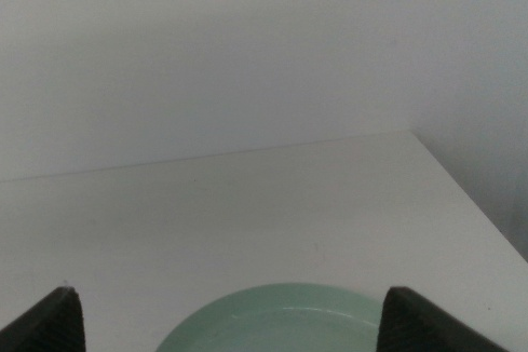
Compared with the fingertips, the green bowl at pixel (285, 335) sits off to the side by 5.1 cm to the right.
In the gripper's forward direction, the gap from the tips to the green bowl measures 18.8 cm.
